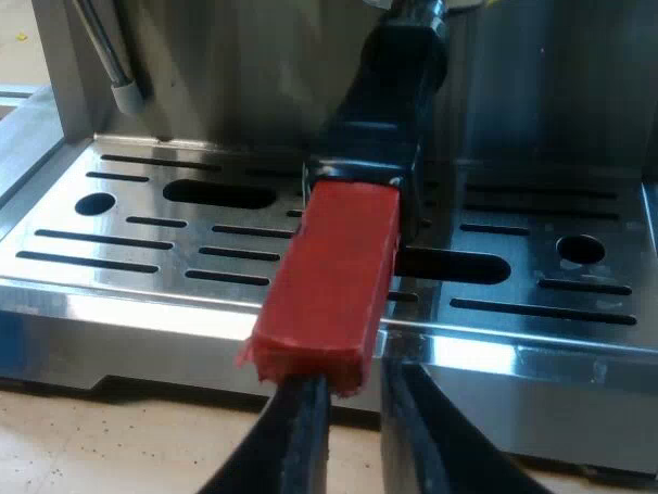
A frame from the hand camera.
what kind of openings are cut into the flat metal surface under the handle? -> It has narrow slots, wider rounded slots and a few round holes.
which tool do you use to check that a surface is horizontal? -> A spirit level
How far away from the viewer does the espresso machine near (251, 67) sit (centimetres)? Digits only. -> 32.6
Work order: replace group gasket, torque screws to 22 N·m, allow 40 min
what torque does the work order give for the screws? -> The screws should be torqued to 22 N·m.
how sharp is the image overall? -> Somewhat soft, with slight blur
Could you check which is nearer to the camera, the slotted drip tray near (144, 252) or pixel (582, 409)? -> pixel (582, 409)
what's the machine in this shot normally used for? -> It's normally used for making espresso coffee.
Camera distance of pixel (36, 393) (centimetres)? Digits only. -> 30.8
Checking: how far is pixel (359, 323) from my camera right now (centimetres)? Digits only. -> 11.0
